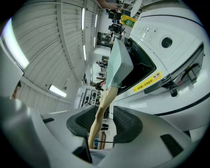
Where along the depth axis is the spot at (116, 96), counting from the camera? Roughly 0.8 feet.
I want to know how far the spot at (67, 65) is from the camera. Roughly 7.6 feet.
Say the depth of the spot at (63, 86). Roughly 7.5 feet.
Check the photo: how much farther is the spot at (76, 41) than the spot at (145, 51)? Roughly 7.1 feet.
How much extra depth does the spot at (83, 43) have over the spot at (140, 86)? Roughly 9.9 feet.
